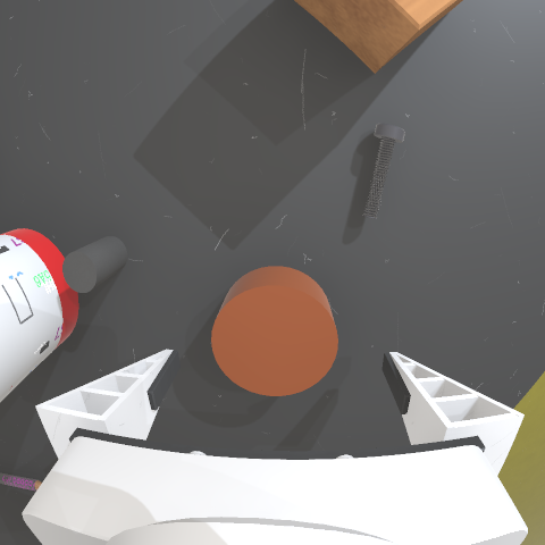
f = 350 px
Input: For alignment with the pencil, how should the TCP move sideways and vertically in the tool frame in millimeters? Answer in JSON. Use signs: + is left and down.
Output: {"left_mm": 230, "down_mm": 146}
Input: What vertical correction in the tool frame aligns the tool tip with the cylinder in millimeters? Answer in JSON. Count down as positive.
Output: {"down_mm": -16}
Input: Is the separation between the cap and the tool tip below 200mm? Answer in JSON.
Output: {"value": true}
